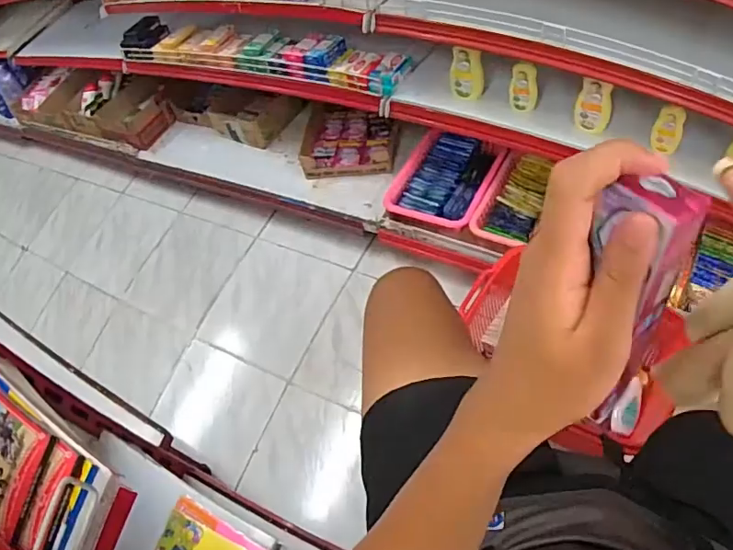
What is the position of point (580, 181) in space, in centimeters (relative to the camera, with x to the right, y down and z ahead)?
(7.9, -3.7, 20.2)

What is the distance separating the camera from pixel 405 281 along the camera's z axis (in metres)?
0.706

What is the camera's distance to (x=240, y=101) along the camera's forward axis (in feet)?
4.960

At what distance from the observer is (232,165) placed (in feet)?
4.745

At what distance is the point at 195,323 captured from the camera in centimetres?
134.4

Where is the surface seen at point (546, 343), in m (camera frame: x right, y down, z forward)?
(0.074, 0.028, 0.221)

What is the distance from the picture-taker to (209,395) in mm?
1215

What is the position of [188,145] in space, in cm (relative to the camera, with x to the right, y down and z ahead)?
(-53.2, -37.9, 156.2)

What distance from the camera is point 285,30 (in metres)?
1.210

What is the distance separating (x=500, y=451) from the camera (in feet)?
0.840

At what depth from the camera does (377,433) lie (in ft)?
2.010

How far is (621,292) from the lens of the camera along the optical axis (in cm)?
21.0
